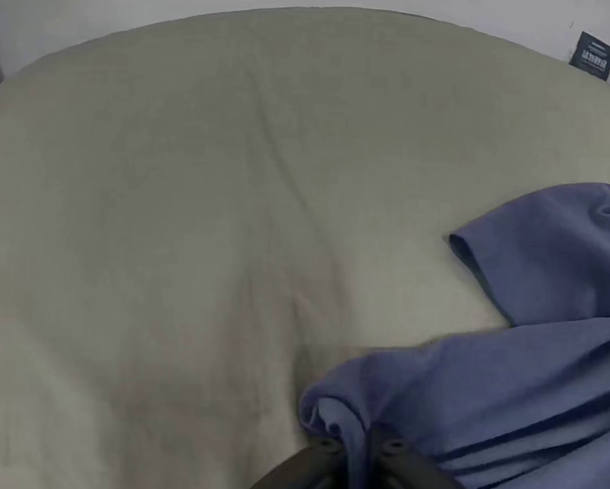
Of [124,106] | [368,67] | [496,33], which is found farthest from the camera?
[496,33]

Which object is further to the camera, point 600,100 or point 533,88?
point 600,100

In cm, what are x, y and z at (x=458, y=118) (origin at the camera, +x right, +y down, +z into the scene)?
(13.0, -11.7, 24.9)

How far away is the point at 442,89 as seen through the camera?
278 millimetres

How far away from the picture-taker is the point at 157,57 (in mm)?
348

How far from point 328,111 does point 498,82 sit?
250 millimetres

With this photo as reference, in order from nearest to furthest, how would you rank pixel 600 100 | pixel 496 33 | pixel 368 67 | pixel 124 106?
pixel 124 106 < pixel 368 67 < pixel 600 100 < pixel 496 33

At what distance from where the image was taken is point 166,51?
0.37 m

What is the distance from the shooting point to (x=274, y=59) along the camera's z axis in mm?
301

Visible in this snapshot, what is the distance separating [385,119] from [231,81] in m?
0.14

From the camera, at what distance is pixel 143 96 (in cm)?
26.2

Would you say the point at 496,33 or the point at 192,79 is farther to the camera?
the point at 496,33

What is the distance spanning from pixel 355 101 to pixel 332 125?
3.9 centimetres

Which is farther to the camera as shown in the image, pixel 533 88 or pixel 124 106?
pixel 533 88

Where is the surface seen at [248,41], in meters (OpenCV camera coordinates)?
(-0.082, -0.264, 0.366)

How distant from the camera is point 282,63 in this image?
0.29 m

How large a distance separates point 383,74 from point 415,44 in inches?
6.78

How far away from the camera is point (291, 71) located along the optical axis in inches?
10.92

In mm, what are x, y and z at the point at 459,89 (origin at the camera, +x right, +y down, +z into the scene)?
(151, -169, 285)

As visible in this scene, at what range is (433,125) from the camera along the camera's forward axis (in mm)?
240

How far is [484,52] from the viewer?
430mm

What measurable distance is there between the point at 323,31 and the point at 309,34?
0.107ft

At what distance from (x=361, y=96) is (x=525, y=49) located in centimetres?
71.9
